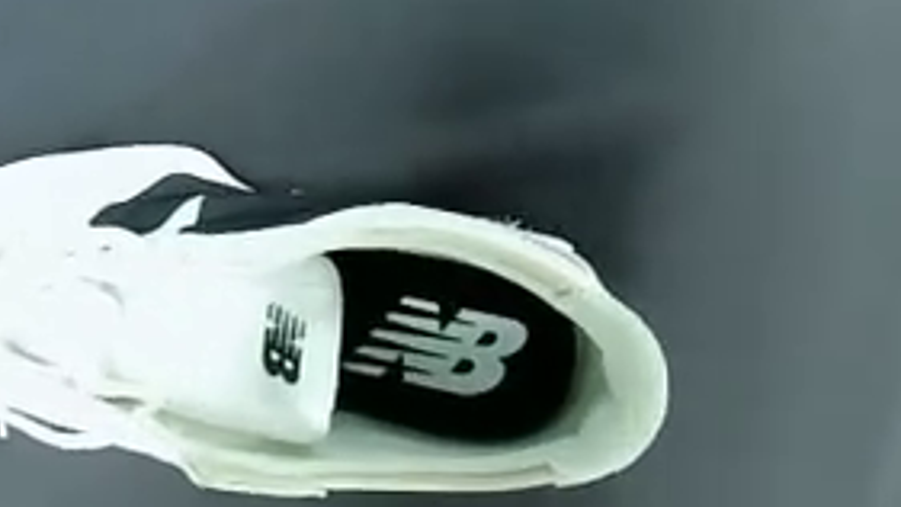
Suppose the tongue at (235, 354) and the insole at (456, 354) trade spots. Would the tongue at (235, 354) then be the one farther left in the image?
A) yes B) no
B)
Reading this image like a line of English text, which would you reach first, the tongue at (235, 354) or the insole at (456, 354)?
A) the tongue B) the insole
A)
